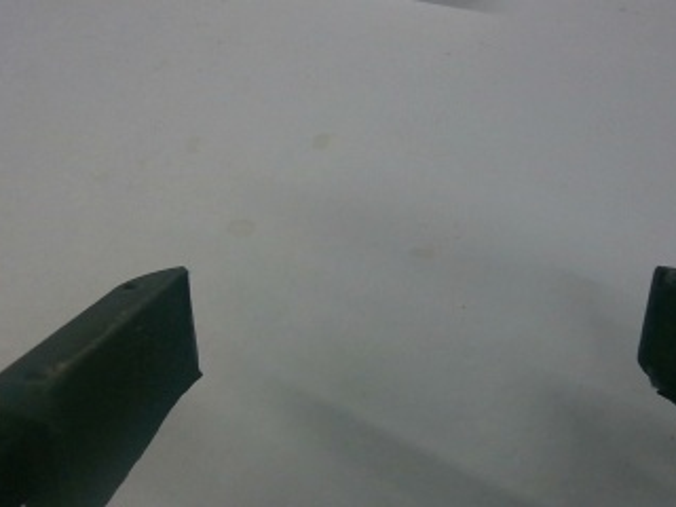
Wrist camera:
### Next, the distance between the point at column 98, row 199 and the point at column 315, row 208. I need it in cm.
~7.9 cm

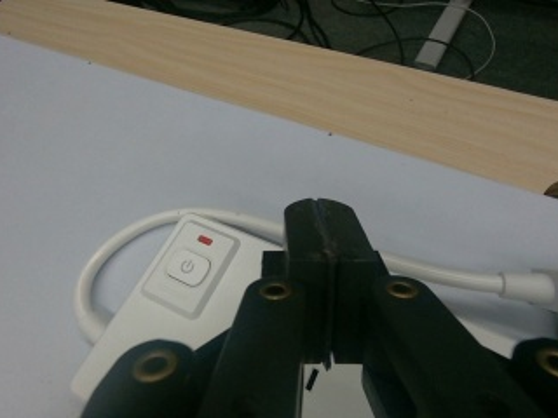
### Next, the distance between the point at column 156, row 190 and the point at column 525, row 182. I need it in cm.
~21.5 cm

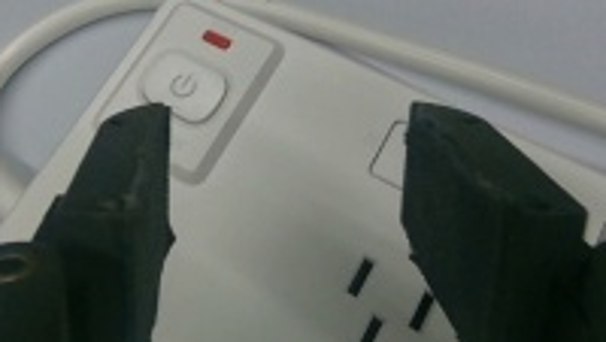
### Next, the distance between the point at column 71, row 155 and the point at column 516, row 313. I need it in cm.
~9.4 cm

